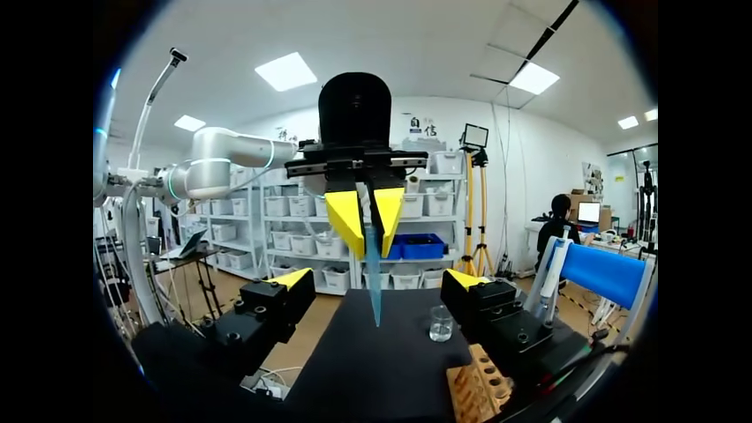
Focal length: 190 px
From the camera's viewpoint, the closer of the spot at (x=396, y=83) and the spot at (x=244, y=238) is the spot at (x=396, y=83).
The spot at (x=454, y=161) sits 1.76 m from the camera.
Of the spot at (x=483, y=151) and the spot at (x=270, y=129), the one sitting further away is the spot at (x=270, y=129).
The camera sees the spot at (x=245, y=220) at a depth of 2.54 m.
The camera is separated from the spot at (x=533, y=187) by 2.15 m.
